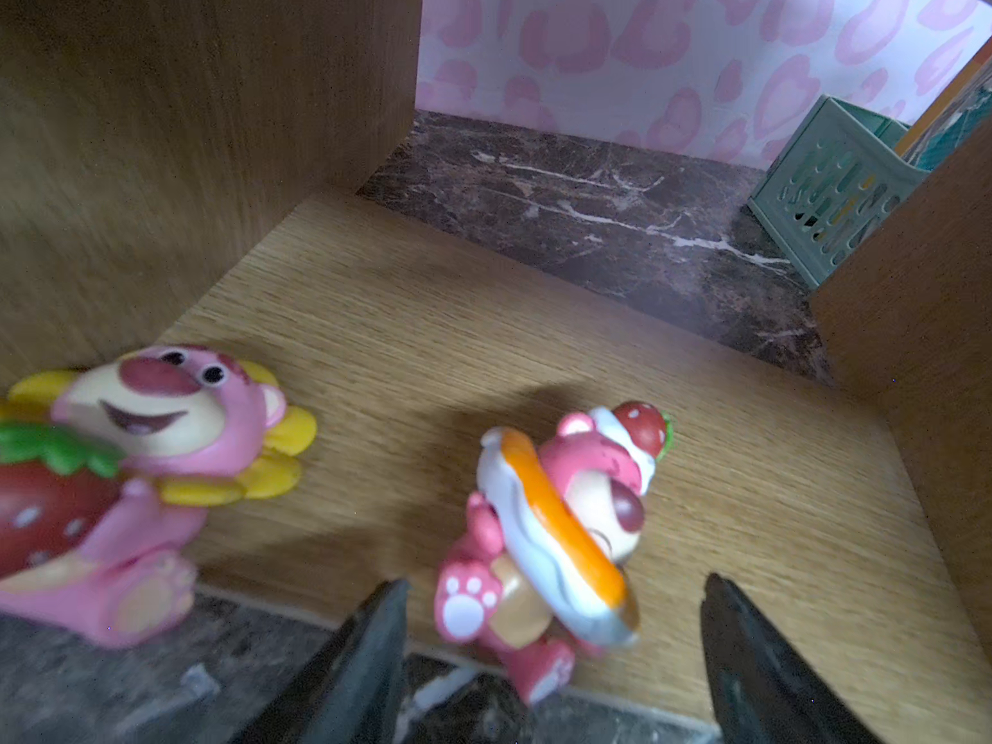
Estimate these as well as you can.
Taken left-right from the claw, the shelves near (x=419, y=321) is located 53 mm to the left.
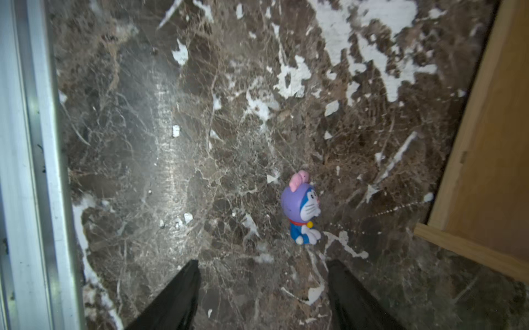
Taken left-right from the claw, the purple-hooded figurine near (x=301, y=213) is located 27 mm to the right.
